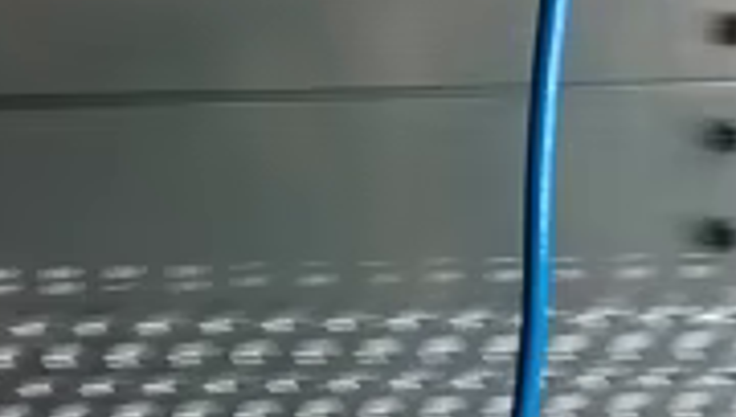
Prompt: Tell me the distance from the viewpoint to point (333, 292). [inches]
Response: 15.4

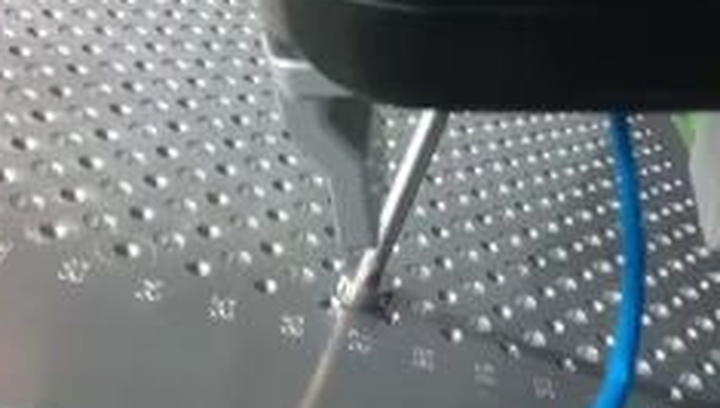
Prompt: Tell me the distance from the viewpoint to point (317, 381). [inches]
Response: 10.0

